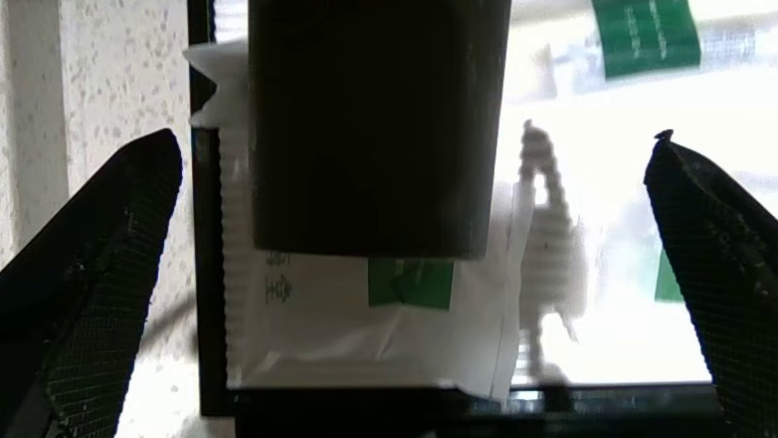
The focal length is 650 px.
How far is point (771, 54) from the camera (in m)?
0.203
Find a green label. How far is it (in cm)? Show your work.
Pixel: (646, 25)
Edge pixels: (601, 38), (695, 24)
Apparent size = √((695 - 601)² + (38 - 24)²) = 95 px
True size ≈ 3.0 cm
Distance from the camera = focal length × true size / apparent size = 650 × 3.0 / 95 = 20.5 cm
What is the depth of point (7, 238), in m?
0.256
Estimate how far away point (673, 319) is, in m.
0.204
